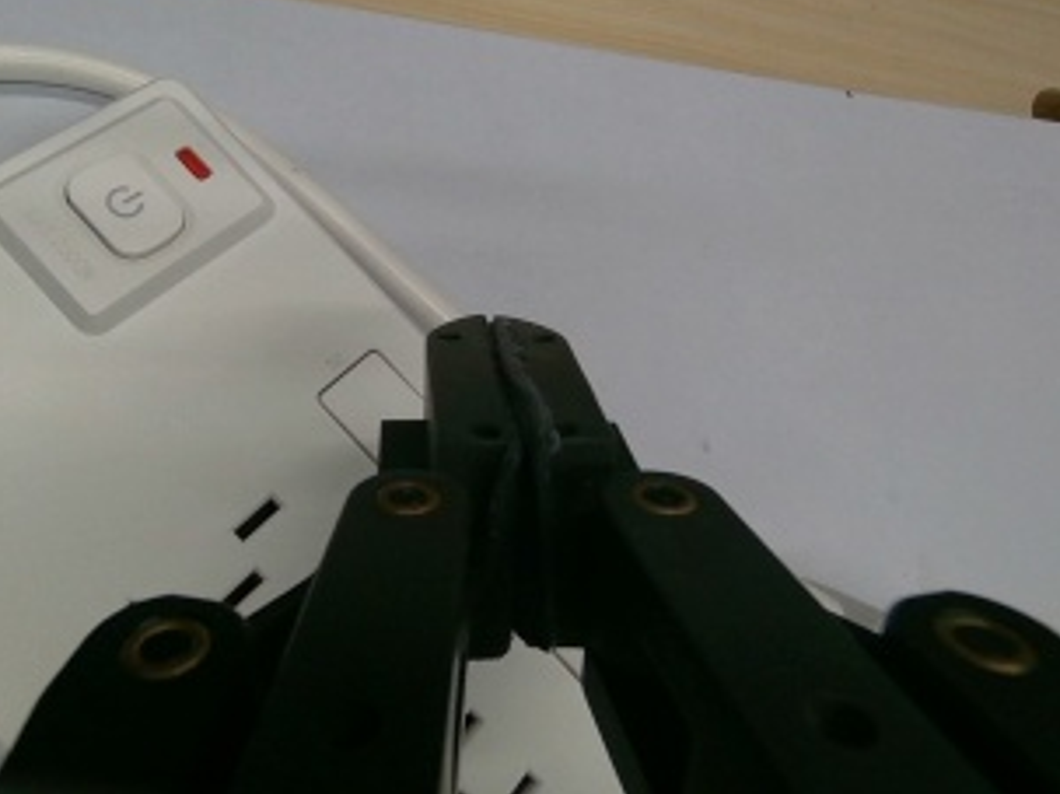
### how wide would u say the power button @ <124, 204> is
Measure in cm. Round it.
For the power button @ <124, 204>, the width is 2 centimetres.

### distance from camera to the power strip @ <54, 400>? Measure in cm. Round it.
Relative to the camera, the power strip @ <54, 400> sits at a depth of 11 centimetres.

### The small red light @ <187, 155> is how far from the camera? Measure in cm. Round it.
The small red light @ <187, 155> sits 13 centimetres from the camera.

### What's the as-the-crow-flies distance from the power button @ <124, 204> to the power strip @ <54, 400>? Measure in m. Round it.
The straight-line distance between the power button @ <124, 204> and the power strip @ <54, 400> is 0.03 metres.

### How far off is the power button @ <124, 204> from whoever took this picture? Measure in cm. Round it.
The estimated depth of the power button @ <124, 204> from the camera is 12 centimetres.

